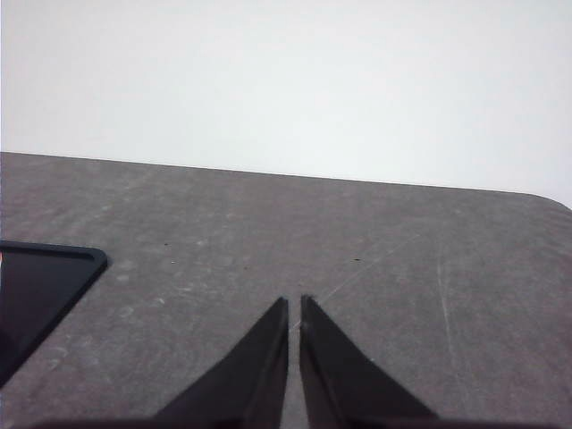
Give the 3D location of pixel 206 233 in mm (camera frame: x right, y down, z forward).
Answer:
(-109, 26, 508)

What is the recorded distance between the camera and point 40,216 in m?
0.516

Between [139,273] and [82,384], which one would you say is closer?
[82,384]

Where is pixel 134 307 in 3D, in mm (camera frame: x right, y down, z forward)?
(-144, 85, 368)

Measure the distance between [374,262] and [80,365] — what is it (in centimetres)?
31.0

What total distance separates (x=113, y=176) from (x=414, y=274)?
0.500m

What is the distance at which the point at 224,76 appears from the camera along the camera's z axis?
0.673m

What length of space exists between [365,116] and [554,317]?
1.374 feet

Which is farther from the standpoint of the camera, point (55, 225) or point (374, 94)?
point (374, 94)

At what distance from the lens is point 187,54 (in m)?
0.661

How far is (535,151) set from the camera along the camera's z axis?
0.706m

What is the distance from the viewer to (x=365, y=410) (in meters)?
0.069

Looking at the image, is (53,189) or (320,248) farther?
(53,189)

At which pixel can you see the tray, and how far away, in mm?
[45, 281], 386 mm

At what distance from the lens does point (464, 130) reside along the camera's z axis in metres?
0.696

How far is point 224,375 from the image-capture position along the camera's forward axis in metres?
0.080

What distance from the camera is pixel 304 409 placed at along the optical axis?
0.280m

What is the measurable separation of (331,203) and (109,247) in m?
0.322
